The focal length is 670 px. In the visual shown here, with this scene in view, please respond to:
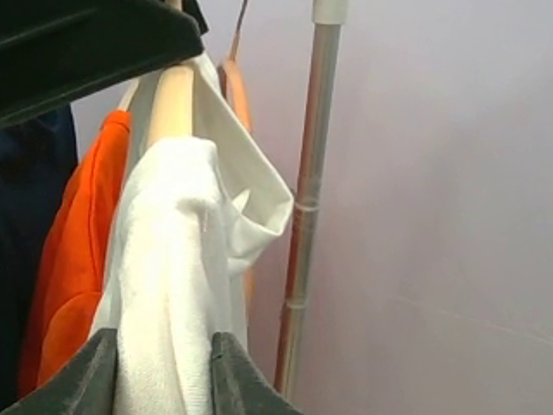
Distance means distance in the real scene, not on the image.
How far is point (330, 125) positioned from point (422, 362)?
27.3cm

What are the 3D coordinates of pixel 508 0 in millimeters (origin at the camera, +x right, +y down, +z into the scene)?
(203, -182, 637)

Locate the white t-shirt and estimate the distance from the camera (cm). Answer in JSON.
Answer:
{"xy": [168, 248], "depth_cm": 15.2}

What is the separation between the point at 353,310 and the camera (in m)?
0.762

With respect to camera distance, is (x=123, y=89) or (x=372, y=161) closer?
(x=372, y=161)

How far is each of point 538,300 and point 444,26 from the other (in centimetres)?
27.5

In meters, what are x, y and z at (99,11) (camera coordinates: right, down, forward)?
(-0.056, -0.062, 0.212)

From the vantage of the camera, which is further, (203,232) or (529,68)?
(529,68)

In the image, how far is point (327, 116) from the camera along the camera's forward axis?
56.2 centimetres

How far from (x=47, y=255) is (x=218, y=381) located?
291 mm

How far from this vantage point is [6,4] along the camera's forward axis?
0.665ft

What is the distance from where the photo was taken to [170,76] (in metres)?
0.220

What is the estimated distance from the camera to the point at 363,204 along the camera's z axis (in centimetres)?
73.3

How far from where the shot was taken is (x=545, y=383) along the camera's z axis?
689 millimetres

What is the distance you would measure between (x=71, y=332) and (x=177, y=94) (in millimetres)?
177

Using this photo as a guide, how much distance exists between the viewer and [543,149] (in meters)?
0.649

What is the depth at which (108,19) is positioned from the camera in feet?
0.701
